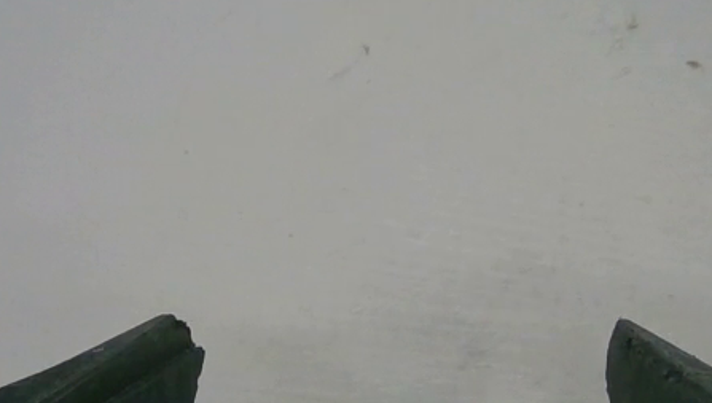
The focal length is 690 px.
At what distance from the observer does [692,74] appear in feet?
0.753

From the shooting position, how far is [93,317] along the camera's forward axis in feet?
0.710

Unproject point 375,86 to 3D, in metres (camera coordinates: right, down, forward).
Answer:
(0.007, -0.040, 0.248)

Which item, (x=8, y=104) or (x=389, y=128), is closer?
(x=389, y=128)

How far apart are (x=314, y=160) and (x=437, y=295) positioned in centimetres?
6.5

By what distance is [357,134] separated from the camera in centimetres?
23.8

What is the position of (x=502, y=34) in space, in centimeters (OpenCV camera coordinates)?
(5.4, -6.1, 25.2)

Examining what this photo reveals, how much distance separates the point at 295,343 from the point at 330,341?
0.034 ft

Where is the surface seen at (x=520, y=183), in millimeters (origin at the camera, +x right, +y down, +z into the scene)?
(52, -5, 217)

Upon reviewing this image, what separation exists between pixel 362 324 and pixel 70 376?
10.5cm

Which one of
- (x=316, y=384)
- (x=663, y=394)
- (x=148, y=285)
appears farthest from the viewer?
(x=148, y=285)

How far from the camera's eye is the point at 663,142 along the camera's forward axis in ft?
0.711

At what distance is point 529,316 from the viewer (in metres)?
0.193

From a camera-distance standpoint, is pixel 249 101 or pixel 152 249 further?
pixel 249 101

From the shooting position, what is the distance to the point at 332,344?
199 mm

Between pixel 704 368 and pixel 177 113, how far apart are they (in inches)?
7.90

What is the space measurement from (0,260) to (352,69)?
0.440 ft

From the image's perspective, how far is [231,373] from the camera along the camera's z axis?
0.654 ft

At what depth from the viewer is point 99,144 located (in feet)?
0.832

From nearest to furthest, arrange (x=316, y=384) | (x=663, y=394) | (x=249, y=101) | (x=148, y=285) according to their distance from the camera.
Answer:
(x=663, y=394) < (x=316, y=384) < (x=148, y=285) < (x=249, y=101)

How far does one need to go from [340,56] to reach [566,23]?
0.274ft

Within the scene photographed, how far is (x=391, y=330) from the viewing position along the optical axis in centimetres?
19.8

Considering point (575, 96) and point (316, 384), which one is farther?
point (575, 96)
